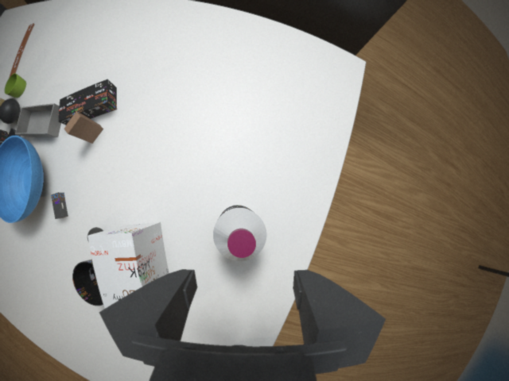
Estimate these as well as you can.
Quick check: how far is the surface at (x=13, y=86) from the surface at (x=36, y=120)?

Approximately 14 centimeters.

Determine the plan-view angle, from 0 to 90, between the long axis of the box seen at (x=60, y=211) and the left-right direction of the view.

Approximately 76 deg.

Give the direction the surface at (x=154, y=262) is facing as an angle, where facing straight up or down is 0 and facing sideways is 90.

Approximately 90 deg.

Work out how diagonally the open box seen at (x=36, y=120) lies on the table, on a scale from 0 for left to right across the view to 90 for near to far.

Approximately 6 deg.

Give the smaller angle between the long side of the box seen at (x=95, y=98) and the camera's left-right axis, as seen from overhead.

Approximately 11 deg.

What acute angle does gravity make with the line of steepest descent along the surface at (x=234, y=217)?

Approximately 32 deg.

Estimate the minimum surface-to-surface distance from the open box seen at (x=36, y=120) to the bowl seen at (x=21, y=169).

Approximately 2 centimeters.

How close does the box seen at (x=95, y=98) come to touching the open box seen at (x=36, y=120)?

Approximately 2 centimeters.

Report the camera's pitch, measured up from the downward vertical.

Approximately 6 deg.

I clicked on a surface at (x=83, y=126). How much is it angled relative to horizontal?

Approximately 90 deg.

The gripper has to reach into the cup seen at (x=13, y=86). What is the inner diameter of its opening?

Approximately 6 centimeters.

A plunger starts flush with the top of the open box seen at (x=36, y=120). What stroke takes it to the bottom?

Approximately 4 centimeters.

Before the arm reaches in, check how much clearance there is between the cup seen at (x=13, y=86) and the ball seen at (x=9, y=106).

Approximately 2 centimeters.

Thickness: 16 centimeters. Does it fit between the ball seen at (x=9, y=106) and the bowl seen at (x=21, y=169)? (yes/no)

No.

